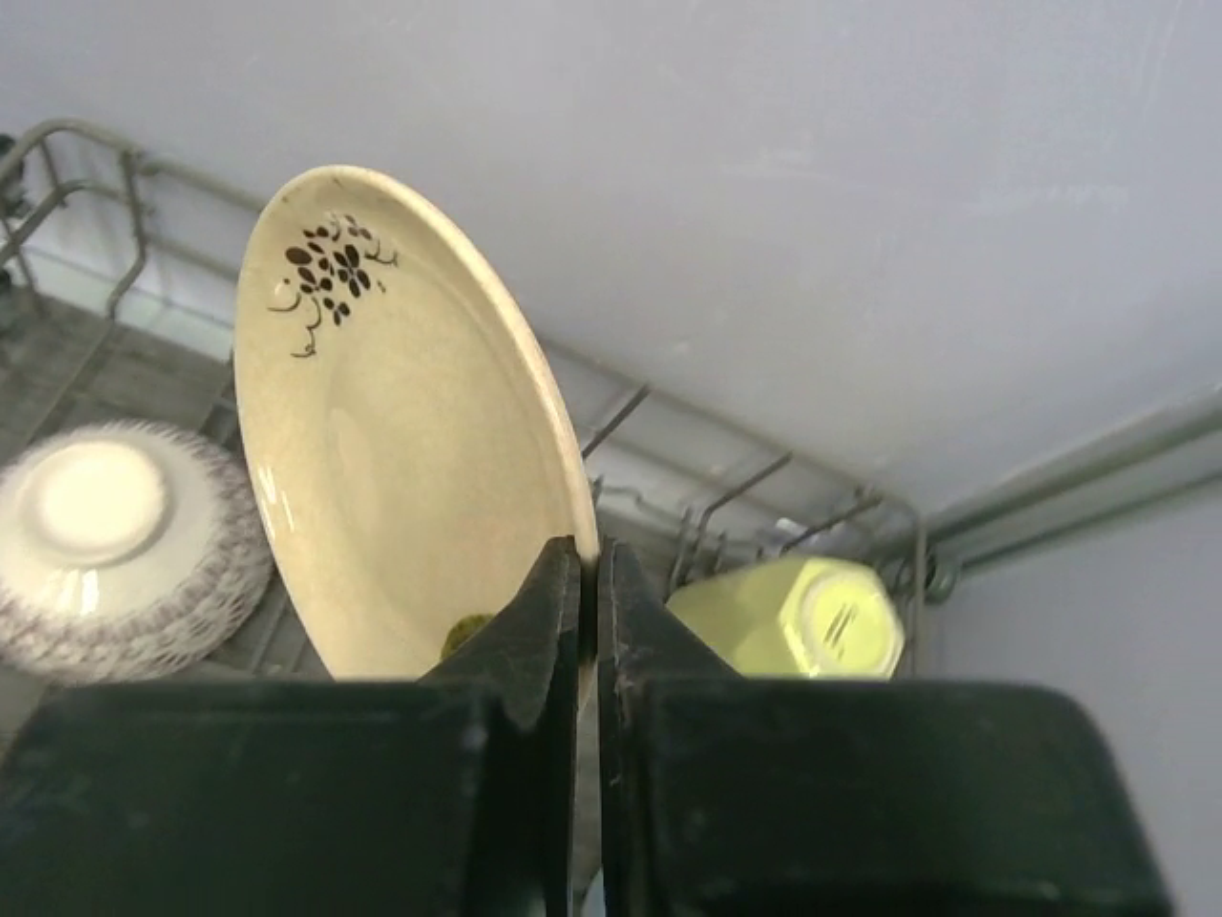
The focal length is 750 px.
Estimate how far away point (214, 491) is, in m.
0.300
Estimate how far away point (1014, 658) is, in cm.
35.2
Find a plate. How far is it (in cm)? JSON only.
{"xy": [413, 457], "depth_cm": 19.5}
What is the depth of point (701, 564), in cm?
43.1
